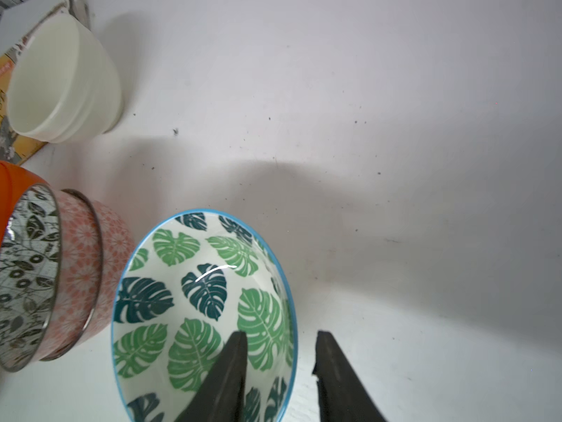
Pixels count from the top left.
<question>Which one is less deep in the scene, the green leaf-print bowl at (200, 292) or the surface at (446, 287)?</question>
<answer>The surface at (446, 287) is nearer.</answer>
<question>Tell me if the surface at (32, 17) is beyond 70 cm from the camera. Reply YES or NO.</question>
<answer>NO</answer>
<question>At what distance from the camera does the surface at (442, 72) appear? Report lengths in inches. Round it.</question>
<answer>Around 6 in.</answer>
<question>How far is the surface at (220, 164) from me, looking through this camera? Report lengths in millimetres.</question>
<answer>Its depth is about 202 mm.</answer>
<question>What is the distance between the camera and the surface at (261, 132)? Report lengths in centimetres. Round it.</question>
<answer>That's 19 cm.</answer>
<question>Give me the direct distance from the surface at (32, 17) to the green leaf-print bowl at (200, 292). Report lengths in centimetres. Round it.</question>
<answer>About 56 cm, straight-line.</answer>
